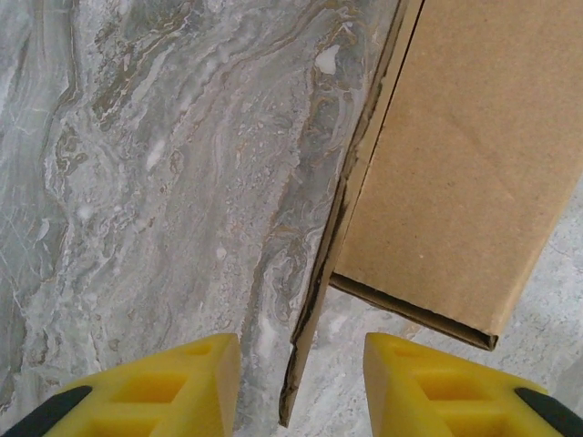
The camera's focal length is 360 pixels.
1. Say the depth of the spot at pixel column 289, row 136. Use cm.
about 28.4 centimetres
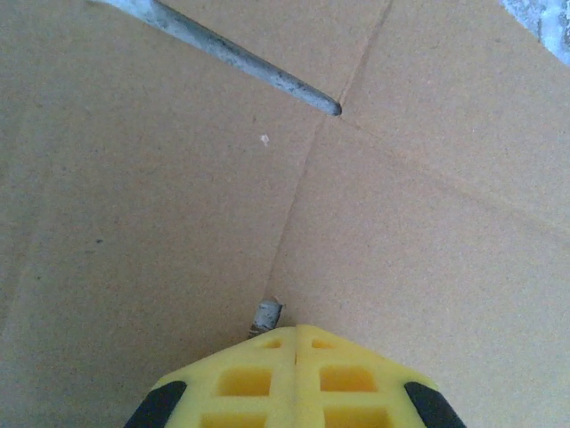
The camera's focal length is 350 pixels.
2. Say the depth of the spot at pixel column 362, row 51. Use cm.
about 9.3 centimetres
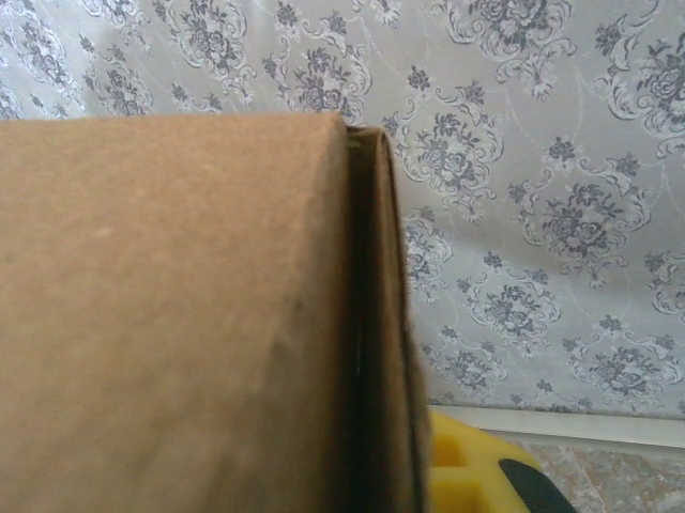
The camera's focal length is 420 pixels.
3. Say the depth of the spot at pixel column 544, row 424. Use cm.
about 33.2 centimetres
